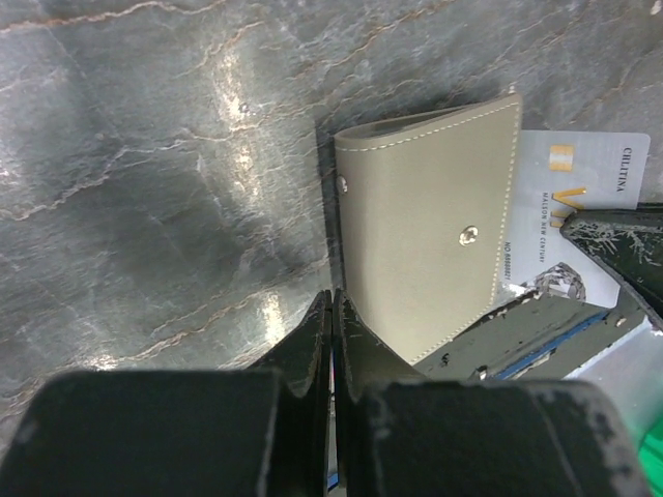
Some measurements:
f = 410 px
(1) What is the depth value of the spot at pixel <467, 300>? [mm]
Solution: 187 mm
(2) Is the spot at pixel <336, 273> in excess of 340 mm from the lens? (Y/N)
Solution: N
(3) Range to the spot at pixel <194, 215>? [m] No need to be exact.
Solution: 0.12 m
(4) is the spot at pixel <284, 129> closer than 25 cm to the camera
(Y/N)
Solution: Y
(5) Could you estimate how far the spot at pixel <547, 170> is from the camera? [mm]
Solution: 167 mm
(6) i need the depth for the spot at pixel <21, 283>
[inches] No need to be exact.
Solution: 4 in
